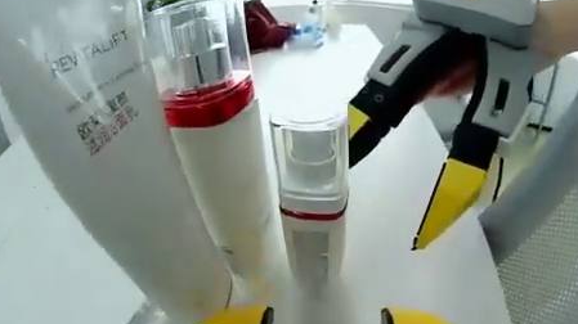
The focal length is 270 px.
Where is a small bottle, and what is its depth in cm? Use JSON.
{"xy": [309, 148], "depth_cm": 9.6}
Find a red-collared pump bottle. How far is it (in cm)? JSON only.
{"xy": [197, 37], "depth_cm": 8.4}
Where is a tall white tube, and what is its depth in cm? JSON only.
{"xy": [120, 154], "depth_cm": 5.9}
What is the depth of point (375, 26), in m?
1.884
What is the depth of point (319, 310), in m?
0.160
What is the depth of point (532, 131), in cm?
203.1
